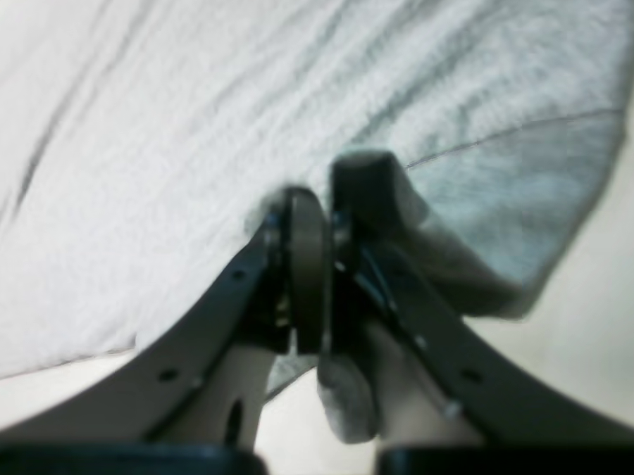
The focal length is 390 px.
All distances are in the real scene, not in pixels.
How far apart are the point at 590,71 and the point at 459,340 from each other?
137 mm

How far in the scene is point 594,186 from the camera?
130 mm

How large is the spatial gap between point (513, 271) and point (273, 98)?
16.7 centimetres

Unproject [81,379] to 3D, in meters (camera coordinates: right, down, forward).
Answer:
(-0.152, 0.092, 0.259)

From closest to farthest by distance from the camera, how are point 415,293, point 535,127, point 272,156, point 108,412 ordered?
point 108,412 → point 415,293 → point 535,127 → point 272,156

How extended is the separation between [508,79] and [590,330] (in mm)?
103

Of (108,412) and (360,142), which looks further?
(360,142)

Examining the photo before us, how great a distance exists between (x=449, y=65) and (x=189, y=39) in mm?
218

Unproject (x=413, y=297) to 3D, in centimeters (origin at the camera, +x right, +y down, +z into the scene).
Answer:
(1.9, 1.2, 7.6)

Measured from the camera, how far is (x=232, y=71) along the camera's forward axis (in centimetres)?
26.3

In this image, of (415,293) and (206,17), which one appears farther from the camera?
(206,17)

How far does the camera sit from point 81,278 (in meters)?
0.292

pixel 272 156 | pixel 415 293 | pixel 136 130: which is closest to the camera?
pixel 415 293

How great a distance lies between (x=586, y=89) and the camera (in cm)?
14.0

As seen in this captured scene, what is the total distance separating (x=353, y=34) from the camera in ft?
0.694

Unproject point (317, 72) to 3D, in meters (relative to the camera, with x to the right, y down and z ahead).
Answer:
(0.001, -0.094, 0.220)

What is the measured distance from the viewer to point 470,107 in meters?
0.162

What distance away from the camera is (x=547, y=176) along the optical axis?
14.0cm

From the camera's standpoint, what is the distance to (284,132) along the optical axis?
222 mm

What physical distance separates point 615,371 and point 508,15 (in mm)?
149

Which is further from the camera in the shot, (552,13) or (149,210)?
(149,210)

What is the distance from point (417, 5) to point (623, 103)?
0.109 metres

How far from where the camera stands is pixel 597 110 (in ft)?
0.448
